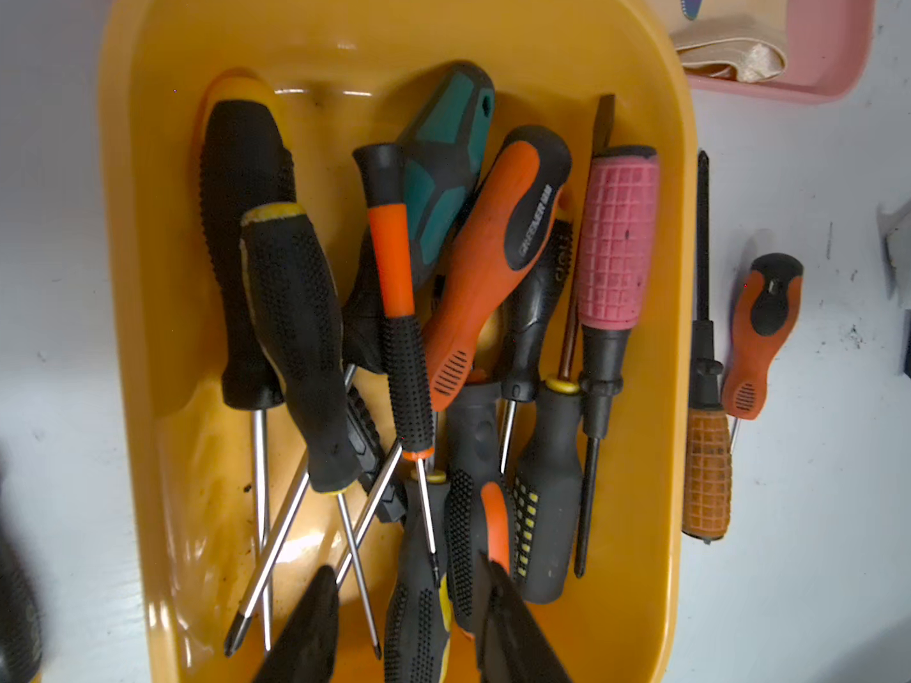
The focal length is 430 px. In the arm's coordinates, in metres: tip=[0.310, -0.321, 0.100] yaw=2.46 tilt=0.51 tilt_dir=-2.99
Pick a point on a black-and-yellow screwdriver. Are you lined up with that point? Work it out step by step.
Black-and-yellow screwdriver: pixel (417, 639)
Where the gripper would land: (355, 492)
Error right in the picture ≈ 0.022 m
Error up in the picture ≈ -0.056 m
Picture right, in the arm's axes = (cos(yaw), sin(yaw)) = (cos(2.46), sin(2.46)) = (-0.777, 0.630)
Picture up, in the arm's axes = (-sin(yaw), cos(yaw)) = (-0.630, -0.777)
Move = error right * picture right + error up * picture up = 0.022 * (-0.777, 0.630) + (-0.056) * (-0.630, -0.777) = (0.018, 0.057) m
Target = tip + move = (0.310, -0.321) + (0.018, 0.057) = (0.328, -0.264) m
Distance to move = sqrt(0.018^2 + 0.057^2) = 0.060 m
Lined up (within 0.02 m)? 0.060 >= 0.02, so no
